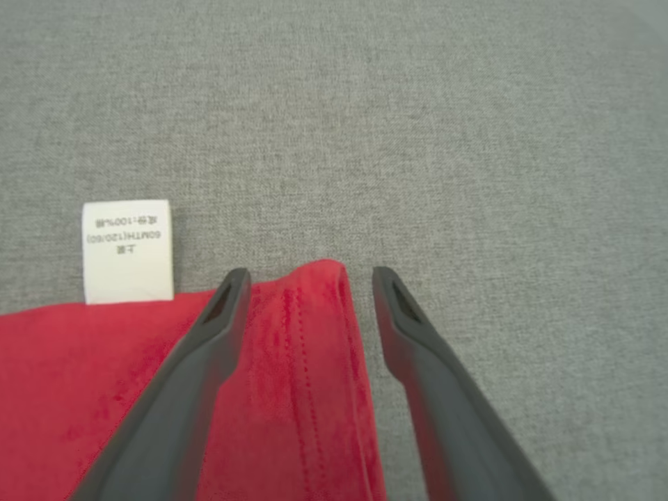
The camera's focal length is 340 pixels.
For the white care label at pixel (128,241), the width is 3 cm.
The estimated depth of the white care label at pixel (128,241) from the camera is 11 cm.
